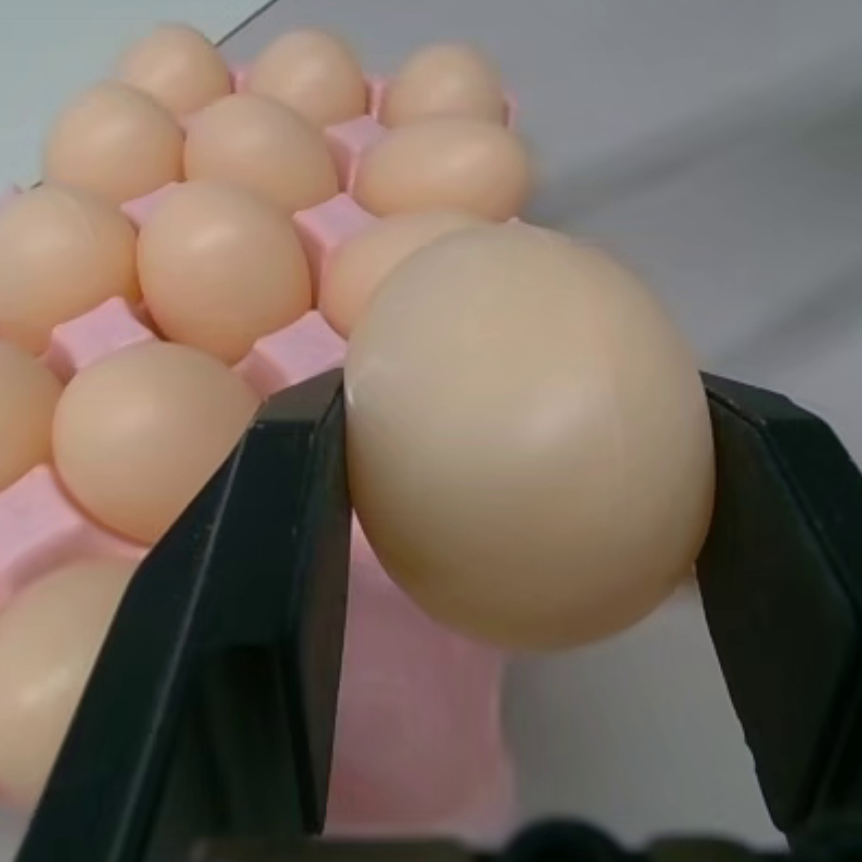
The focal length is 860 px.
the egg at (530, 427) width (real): 3.6 centimeters
